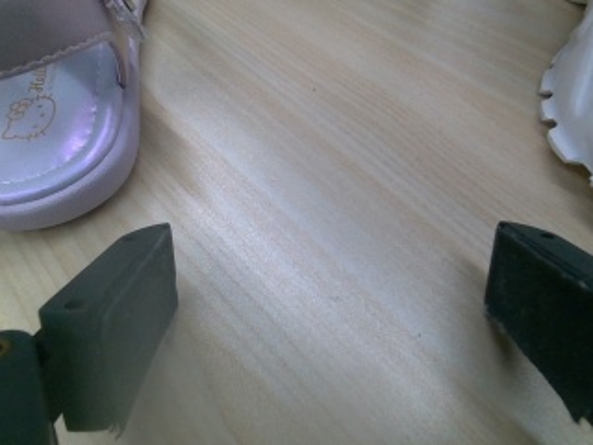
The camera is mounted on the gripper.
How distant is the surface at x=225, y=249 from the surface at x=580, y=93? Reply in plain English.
distance from the surface at x=580, y=93 to the surface at x=225, y=249 is roughly 0.111 meters
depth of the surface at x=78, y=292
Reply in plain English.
The camera is separated from the surface at x=78, y=292 by 0.063 meters.
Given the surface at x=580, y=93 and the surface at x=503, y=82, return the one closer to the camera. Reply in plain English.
Between the surface at x=503, y=82 and the surface at x=580, y=93, the nearer to the camera turns out to be the surface at x=580, y=93.
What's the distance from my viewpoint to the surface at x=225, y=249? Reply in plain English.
The surface at x=225, y=249 has a depth from the camera of 0.110 meters.
